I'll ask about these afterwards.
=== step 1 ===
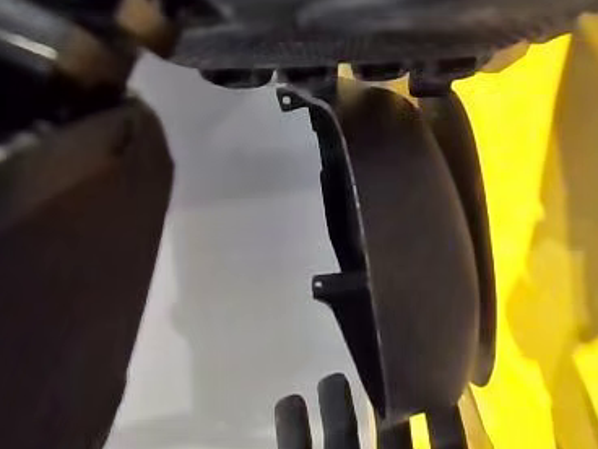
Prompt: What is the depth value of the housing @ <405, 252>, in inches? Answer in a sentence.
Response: It's 5.2 inches away.

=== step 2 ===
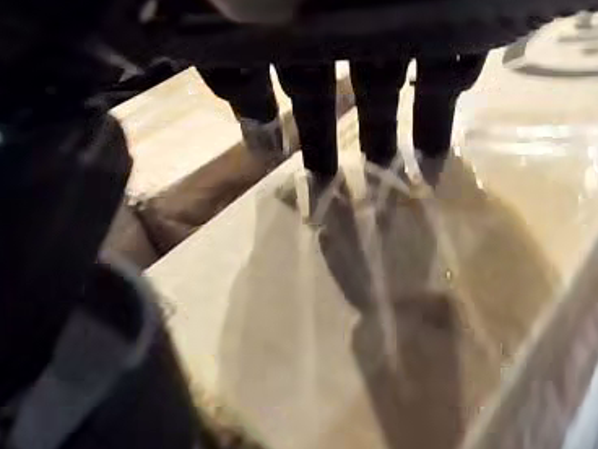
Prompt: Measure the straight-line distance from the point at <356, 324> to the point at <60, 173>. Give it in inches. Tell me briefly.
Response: About 3.3 inches.

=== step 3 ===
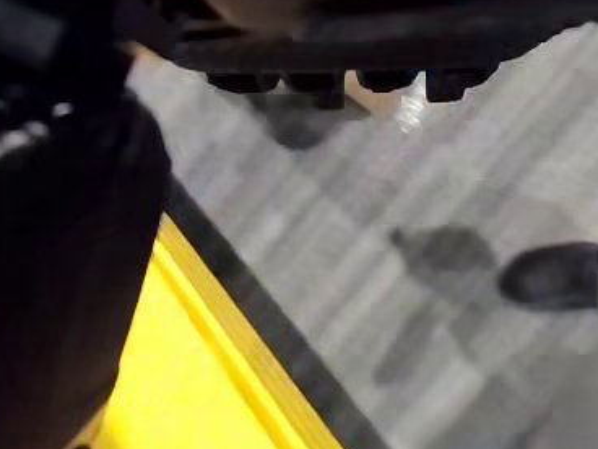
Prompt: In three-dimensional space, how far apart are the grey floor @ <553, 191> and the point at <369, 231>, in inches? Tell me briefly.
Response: Just about 8.6 inches.

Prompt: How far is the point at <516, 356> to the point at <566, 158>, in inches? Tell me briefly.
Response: Around 9.1 inches.

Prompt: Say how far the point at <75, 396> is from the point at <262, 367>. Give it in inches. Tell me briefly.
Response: Best guess: 16.5 inches.

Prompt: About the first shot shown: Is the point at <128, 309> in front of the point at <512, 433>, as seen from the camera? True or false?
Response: True

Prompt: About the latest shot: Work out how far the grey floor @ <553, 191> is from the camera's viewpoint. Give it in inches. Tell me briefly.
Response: Close to 21.9 inches.

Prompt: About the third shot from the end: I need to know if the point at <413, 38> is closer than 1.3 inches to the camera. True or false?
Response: False

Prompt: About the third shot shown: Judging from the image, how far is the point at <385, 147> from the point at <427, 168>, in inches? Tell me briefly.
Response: About 2.4 inches, straight-line.

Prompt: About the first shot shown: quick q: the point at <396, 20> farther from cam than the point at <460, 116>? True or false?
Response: False

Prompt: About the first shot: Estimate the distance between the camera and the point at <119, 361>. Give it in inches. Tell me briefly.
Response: 2.7 inches, roughly.

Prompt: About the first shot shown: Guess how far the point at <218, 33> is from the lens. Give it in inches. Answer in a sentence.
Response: It's roughly 2.4 inches from the lens.

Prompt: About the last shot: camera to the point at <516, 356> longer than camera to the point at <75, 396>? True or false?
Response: True

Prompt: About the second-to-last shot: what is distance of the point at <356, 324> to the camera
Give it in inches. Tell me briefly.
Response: 4.8 inches.

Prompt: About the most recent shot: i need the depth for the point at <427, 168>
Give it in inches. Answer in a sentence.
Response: It's roughly 24.1 inches from the lens.

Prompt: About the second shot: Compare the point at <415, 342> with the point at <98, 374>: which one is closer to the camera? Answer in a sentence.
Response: I'd say the point at <98, 374>.

